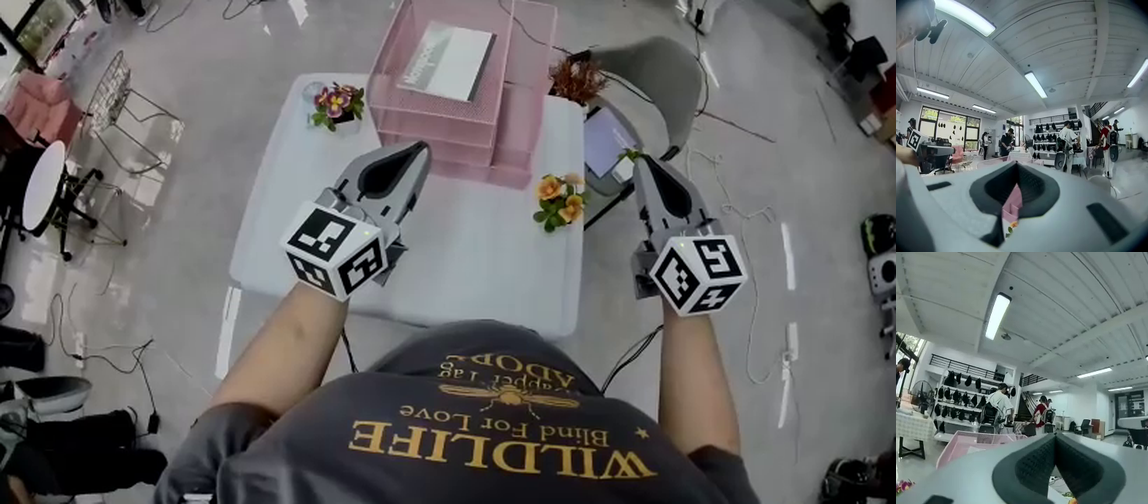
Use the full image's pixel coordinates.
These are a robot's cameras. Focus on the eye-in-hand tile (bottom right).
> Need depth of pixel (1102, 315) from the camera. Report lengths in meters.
1.45
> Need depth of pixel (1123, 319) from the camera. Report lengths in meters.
1.22
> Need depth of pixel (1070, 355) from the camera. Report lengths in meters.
3.00
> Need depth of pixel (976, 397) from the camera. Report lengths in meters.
2.82
